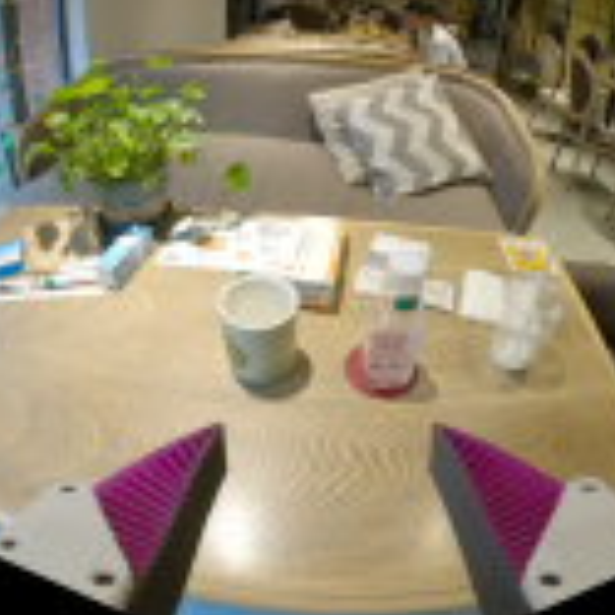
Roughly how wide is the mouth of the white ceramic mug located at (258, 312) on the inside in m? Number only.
0.078

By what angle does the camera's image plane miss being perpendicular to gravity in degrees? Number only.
46

